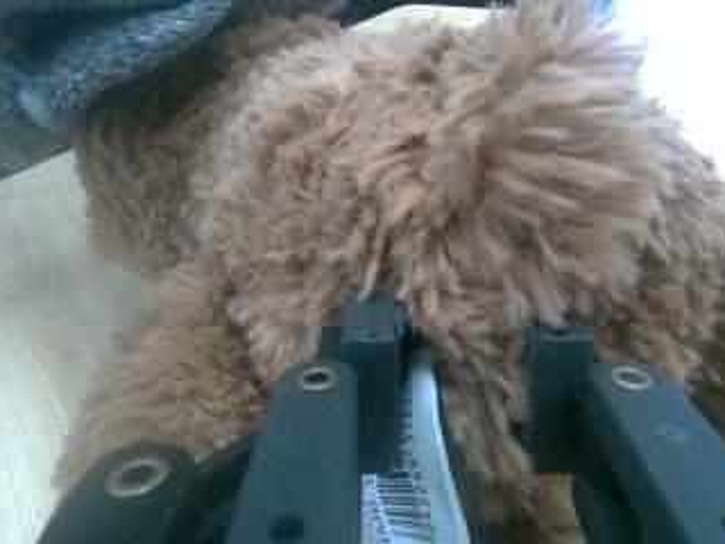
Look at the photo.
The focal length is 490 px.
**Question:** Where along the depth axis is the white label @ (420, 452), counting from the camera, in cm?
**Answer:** 7.9 cm

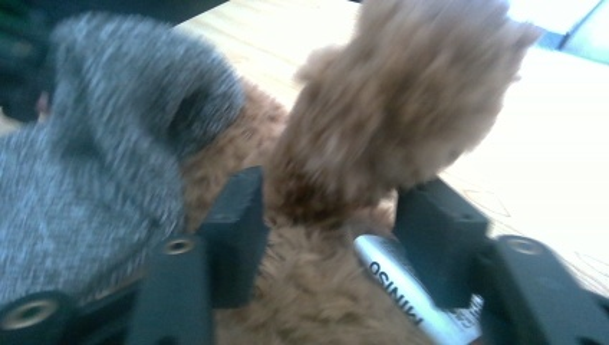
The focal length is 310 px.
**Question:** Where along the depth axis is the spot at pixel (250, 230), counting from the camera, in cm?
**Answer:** 8.0 cm

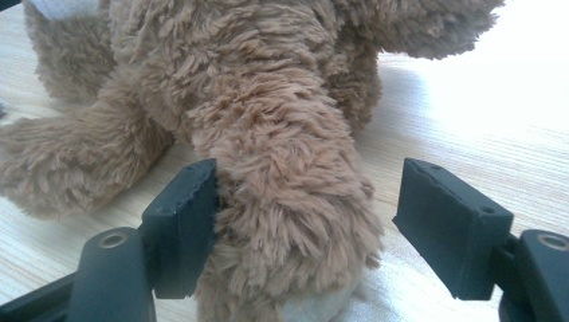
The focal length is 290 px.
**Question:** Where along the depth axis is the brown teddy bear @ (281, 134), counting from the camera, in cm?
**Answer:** 10.8 cm

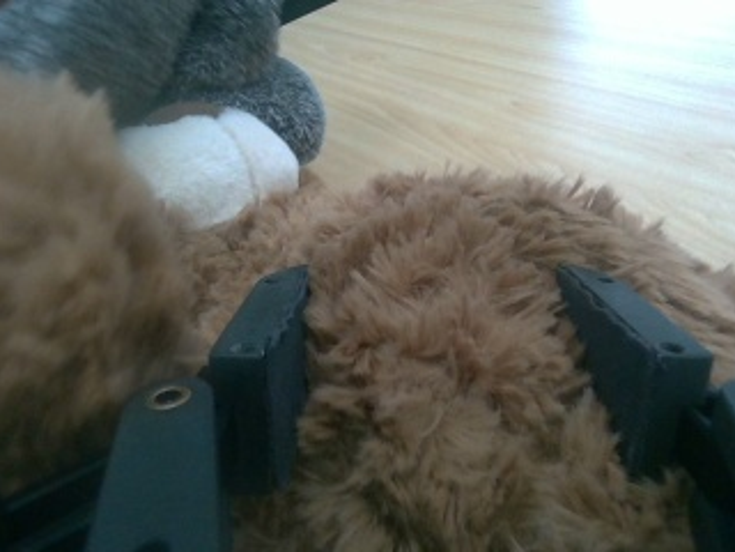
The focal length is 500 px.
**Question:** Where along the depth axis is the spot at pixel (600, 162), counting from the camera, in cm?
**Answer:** 29.1 cm

